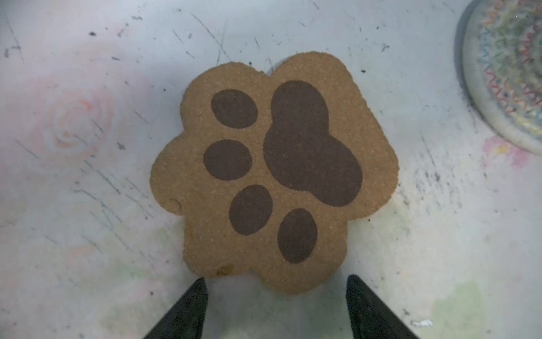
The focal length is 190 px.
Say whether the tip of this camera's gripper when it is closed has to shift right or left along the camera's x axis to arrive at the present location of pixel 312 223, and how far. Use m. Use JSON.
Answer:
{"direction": "right", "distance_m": 0.020}

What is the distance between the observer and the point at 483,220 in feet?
0.34

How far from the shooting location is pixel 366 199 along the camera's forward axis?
0.10 m

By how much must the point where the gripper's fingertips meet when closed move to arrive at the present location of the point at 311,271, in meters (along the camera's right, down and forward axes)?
(0.019, -0.005, 0.002)

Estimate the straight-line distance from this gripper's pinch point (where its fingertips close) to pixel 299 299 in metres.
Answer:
0.02

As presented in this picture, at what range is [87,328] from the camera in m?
0.10

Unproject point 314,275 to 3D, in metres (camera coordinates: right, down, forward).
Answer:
(0.021, 0.047, 0.097)

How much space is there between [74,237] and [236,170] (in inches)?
3.62

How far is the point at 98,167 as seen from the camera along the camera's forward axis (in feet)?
0.34

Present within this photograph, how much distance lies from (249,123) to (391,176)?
8.1cm

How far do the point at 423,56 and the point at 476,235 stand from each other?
100 millimetres

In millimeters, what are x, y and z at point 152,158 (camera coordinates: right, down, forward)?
(-67, -9, 105)

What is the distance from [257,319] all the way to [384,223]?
0.269 feet

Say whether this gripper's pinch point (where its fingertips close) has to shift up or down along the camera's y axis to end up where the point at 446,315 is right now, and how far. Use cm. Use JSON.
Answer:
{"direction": "down", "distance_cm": 1.7}

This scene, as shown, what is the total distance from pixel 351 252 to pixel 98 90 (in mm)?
165

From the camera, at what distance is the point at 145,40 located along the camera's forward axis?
0.11m

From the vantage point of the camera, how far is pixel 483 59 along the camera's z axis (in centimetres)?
11.3

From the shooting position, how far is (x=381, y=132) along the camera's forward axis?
106 mm

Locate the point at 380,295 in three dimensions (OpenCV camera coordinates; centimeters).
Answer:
(5.6, 5.8, 10.0)

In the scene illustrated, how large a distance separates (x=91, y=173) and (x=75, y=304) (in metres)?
0.06

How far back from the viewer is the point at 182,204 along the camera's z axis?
9.8 centimetres

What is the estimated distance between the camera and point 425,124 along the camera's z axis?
109 mm
